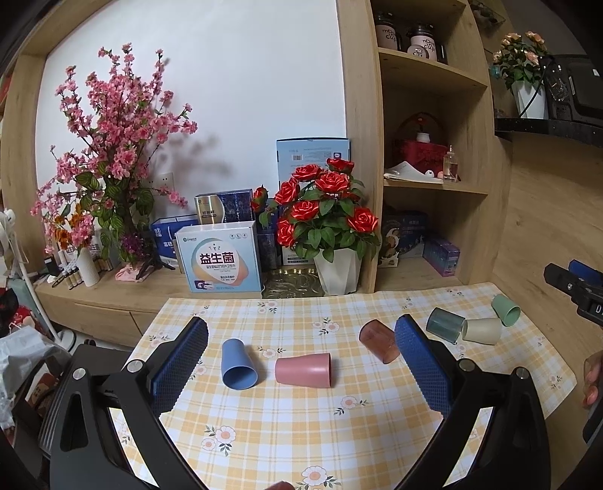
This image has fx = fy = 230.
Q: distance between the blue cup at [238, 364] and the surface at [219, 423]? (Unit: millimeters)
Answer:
129 millimeters
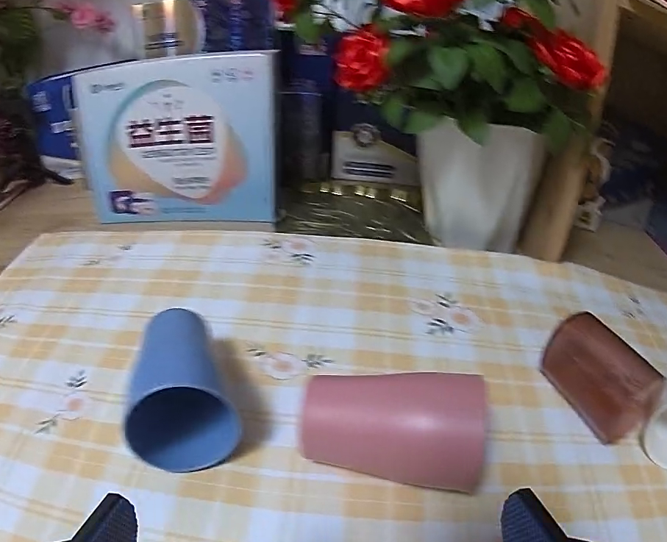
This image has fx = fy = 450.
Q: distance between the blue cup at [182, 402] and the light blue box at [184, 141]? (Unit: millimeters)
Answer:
389 millimeters
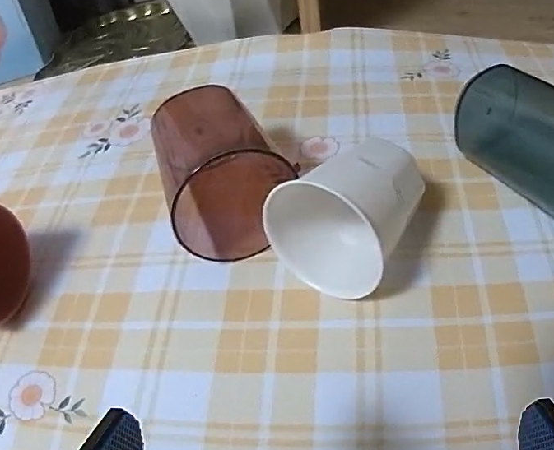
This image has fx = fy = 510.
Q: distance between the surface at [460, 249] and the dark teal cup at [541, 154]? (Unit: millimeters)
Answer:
69 millimeters
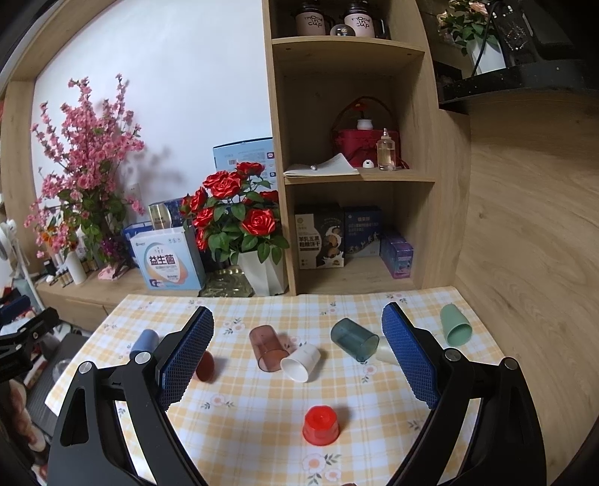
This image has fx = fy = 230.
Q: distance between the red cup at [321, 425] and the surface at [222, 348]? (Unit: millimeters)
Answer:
332 millimeters
